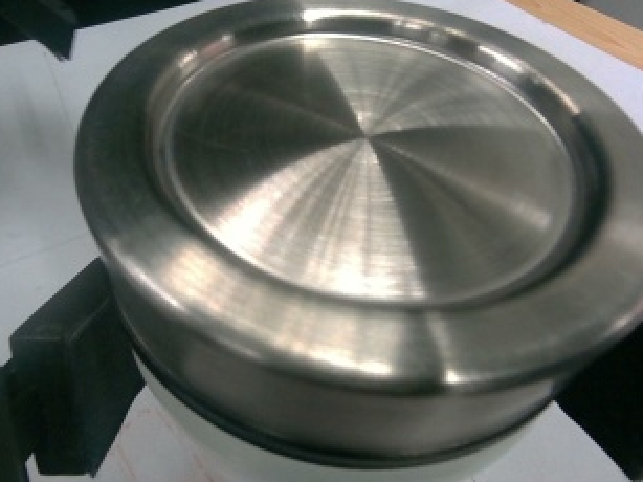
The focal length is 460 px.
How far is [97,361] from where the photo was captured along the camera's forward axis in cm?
6.7

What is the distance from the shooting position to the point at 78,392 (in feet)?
0.206

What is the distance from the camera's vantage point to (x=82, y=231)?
0.248m

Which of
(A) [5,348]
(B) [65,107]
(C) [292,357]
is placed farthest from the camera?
(B) [65,107]

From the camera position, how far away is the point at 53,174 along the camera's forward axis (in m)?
0.277

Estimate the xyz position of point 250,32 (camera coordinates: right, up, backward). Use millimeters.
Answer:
(-14, 42, -91)

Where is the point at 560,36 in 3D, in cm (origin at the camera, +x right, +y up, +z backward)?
(19.8, 17.0, -38.8)

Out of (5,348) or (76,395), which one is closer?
(76,395)

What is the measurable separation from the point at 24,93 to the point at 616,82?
17.56 inches

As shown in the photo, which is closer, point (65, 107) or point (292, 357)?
point (292, 357)

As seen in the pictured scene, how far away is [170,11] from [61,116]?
0.559 feet

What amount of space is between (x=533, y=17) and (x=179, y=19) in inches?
12.45

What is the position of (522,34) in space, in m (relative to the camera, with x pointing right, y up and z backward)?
(0.169, 0.174, -0.392)

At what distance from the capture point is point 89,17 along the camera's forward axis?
43.1 centimetres

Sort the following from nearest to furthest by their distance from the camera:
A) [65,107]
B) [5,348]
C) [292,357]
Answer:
[292,357], [5,348], [65,107]

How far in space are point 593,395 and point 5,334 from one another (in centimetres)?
23.5

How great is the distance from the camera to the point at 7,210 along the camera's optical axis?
25.7 cm

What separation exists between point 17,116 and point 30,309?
0.582ft

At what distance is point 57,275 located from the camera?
0.751 ft

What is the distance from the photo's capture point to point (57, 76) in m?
0.350

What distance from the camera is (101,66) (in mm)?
361

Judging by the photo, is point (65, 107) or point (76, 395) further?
point (65, 107)
